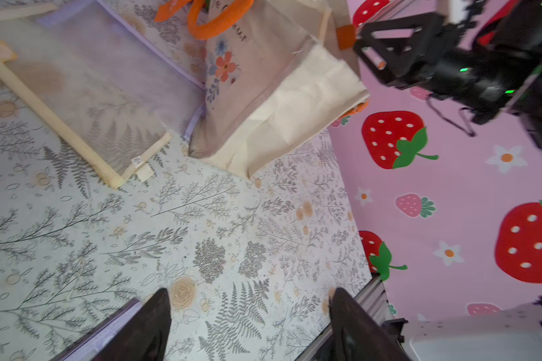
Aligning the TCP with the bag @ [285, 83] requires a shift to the right.
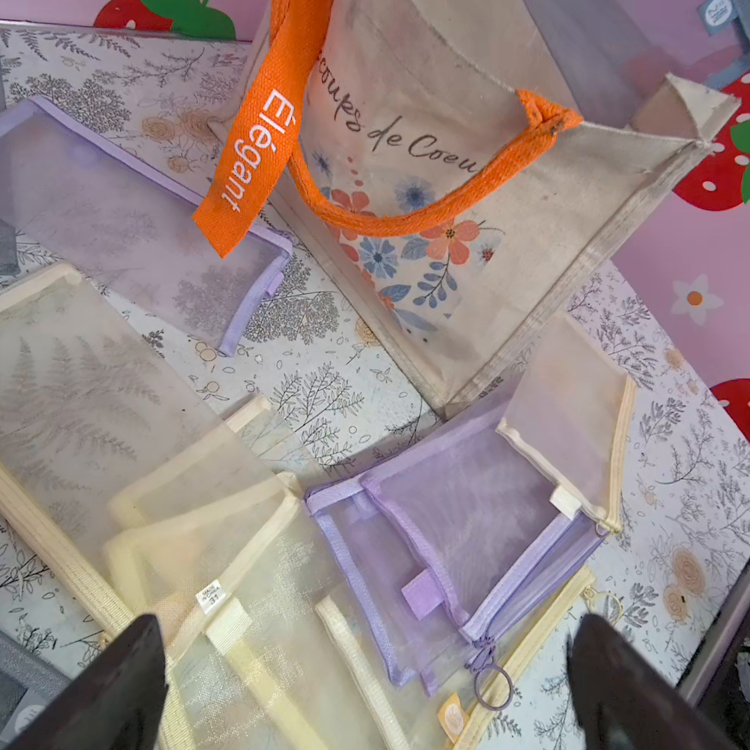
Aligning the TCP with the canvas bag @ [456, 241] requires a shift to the right.
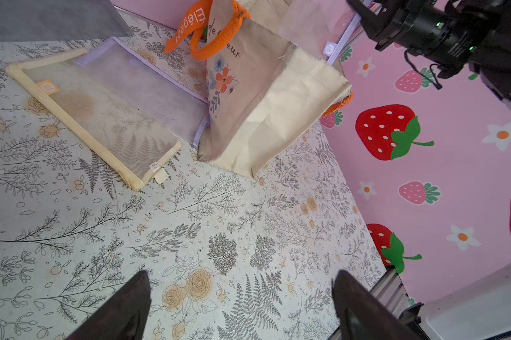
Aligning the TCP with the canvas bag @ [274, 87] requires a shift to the right.
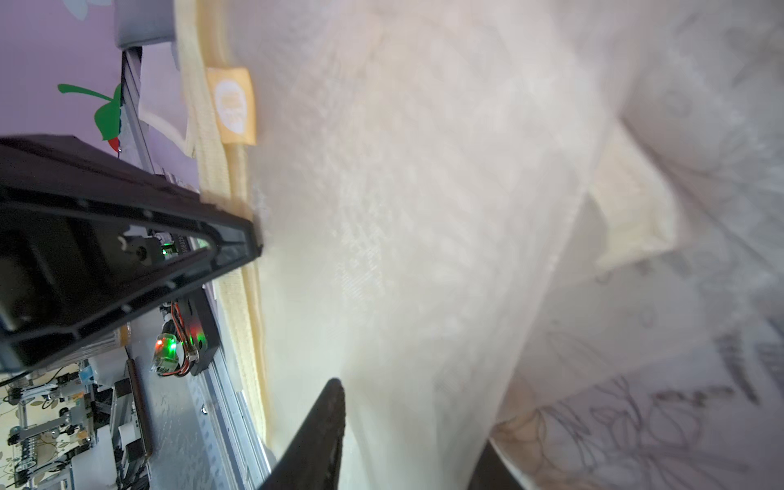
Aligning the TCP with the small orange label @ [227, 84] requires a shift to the left.
